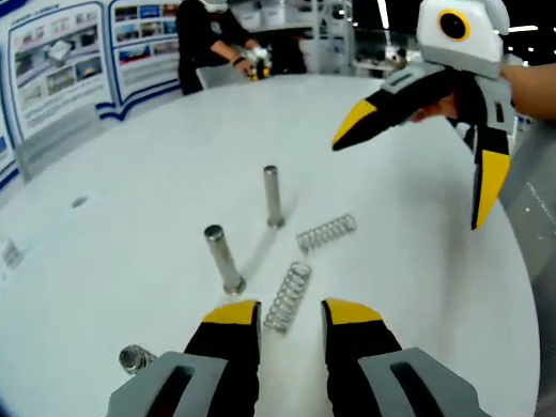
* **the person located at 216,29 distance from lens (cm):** 99.2
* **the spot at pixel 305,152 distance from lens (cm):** 33.0
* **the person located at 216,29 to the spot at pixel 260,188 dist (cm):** 130.3
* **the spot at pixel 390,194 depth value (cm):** 23.2
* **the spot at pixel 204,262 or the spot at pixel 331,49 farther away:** spot at pixel 331,49
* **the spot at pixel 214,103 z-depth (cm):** 74.5
